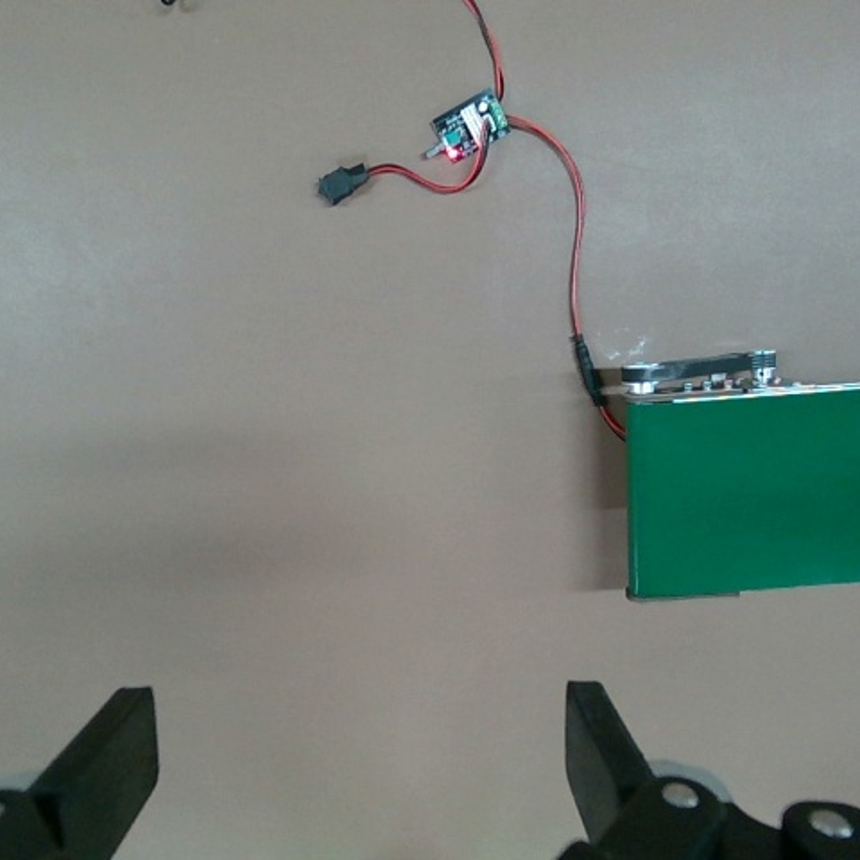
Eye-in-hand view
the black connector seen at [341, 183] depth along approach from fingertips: 37.7 cm
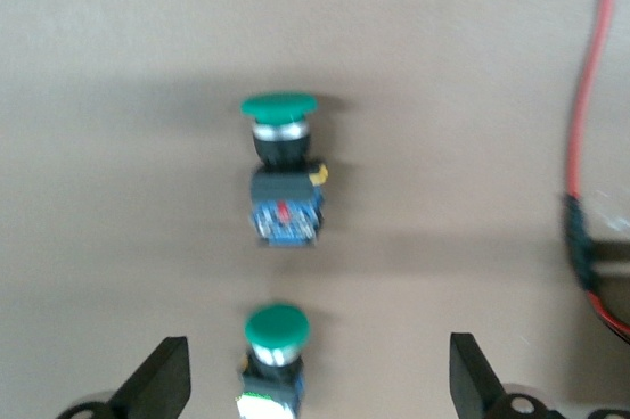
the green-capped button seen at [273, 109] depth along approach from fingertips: 5.7 cm
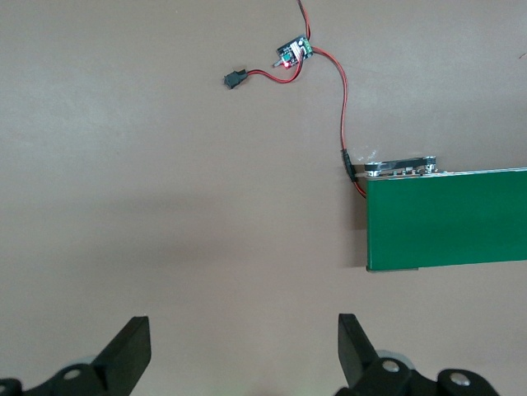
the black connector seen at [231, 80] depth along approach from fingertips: 37.4 cm
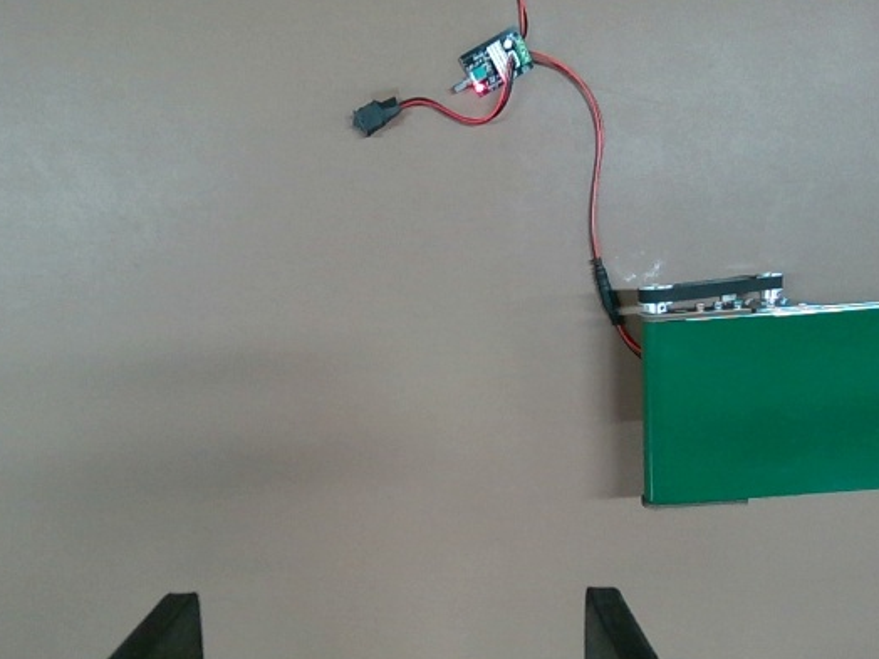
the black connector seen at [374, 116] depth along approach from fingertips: 37.6 cm
